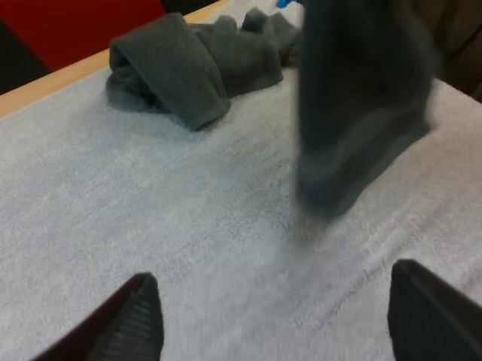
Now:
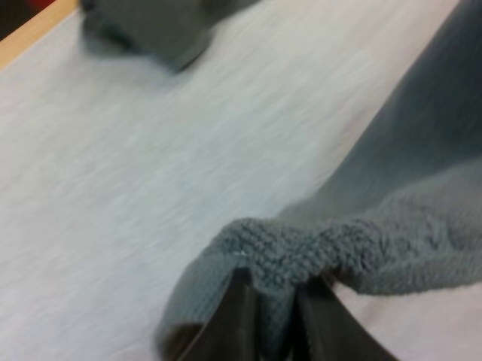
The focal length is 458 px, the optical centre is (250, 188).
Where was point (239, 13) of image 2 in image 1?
[256, 92]
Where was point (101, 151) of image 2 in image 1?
[111, 188]
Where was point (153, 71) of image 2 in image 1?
[171, 126]
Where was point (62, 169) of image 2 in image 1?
[68, 200]
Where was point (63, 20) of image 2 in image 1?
[93, 75]
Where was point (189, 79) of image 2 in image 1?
[204, 137]
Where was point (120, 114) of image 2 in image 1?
[134, 158]
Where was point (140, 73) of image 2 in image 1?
[159, 127]
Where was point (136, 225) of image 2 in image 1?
[136, 259]
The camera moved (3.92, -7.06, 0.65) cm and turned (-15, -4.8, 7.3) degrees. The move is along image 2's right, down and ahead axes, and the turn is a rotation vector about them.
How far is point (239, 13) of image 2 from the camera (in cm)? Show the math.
Match in image 1: (256, 92)
Lens distortion: small
With the camera's turn undone = (256, 92) rotated by (15, 4.8, -7.3) degrees = (275, -47)
Parallax in y = -47 - 13 = -60 px
Pixels from centre = -47 - 188 = -235 px
Depth = (focal length × move down - pixels from centre × move ahead) / parallax = (458 × (-7.06) - (-235) × 0.65) / (-60) = (-3233.48 - (-152.75)) / (-60) = -3080.73 / (-60) = 51.3 cm
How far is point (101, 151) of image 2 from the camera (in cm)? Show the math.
Match in image 1: (111, 188)
Lens distortion: small
With the camera's turn undone = (111, 188) rotated by (15, 4.8, -7.3) degrees = (142, 83)
Parallax in y = 83 - 151 = -68 px
Pixels from centre = 83 - 188 = -105 px
Depth = (focal length × move down - pixels from centre × move ahead) / parallax = (458 × (-7.06) - (-105) × 0.65) / (-68) = (-3233.48 - (-68.25)) / (-68) = -3165.23 / (-68) = 46.5 cm
